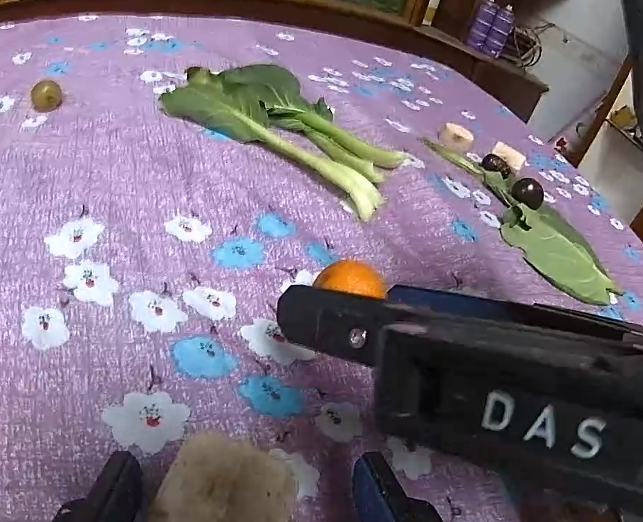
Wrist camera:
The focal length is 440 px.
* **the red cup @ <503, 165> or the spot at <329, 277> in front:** no red cup in view
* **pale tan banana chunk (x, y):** <222, 516>
